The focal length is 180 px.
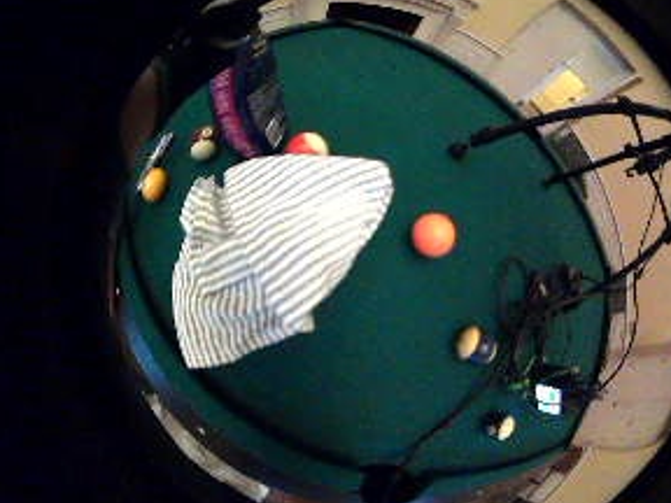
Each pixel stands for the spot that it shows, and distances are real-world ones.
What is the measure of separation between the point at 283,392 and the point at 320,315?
119mm

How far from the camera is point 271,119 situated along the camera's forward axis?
0.193 meters

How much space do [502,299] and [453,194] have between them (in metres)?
0.204

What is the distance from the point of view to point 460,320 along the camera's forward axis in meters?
0.206

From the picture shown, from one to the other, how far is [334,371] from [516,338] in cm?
30.2

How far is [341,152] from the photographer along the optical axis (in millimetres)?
264

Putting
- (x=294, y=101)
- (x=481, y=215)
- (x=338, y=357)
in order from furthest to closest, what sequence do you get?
(x=294, y=101), (x=481, y=215), (x=338, y=357)

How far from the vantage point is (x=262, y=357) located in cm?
19.9

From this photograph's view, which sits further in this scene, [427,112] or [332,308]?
[427,112]

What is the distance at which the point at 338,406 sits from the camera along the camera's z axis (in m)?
0.182

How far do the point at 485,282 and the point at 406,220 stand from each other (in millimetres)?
171

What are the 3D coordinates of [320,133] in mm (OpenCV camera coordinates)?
(-33, -206, 275)

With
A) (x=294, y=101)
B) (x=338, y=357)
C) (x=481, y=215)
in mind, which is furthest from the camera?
(x=294, y=101)

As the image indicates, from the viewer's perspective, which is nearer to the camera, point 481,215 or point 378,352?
point 378,352

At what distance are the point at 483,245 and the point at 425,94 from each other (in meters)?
0.447

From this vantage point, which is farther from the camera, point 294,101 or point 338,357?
point 294,101

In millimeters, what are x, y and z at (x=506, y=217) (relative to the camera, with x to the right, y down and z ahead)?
(343, -70, 247)

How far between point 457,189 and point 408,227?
0.136 m

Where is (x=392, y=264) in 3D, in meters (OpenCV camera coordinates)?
(0.075, 0.017, 0.225)

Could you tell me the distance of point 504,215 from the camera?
0.812 ft

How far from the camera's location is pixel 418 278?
0.221m

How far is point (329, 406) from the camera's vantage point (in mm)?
182

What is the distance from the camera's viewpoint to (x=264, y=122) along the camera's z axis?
0.183 m
